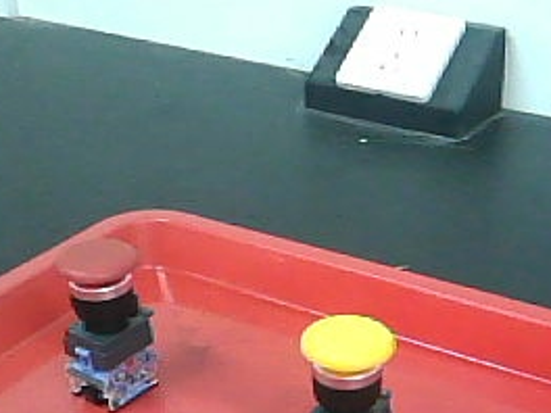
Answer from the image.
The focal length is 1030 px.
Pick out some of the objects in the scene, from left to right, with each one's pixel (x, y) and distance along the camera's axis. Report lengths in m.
- red push button: [90, 263]; 0.475 m
- yellow push button: [339, 345]; 0.418 m
- white power outlet: [399, 53]; 0.854 m

